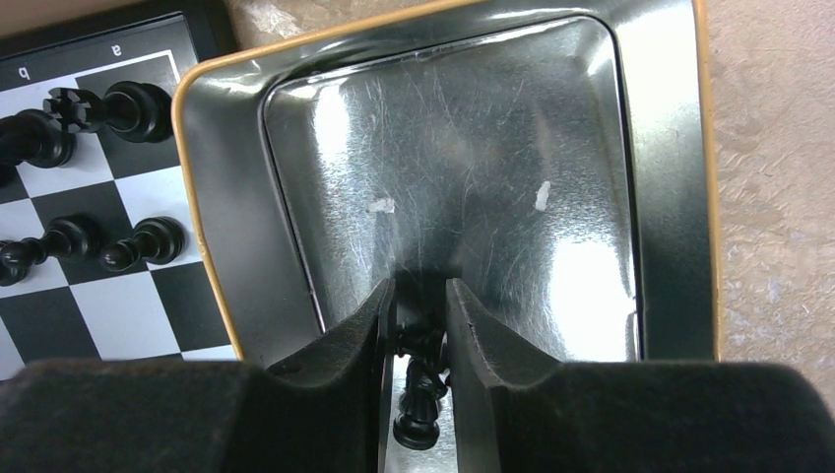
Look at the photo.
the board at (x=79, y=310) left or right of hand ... left
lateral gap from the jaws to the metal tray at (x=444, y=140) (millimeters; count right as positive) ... 8
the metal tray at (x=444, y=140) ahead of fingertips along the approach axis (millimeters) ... 30
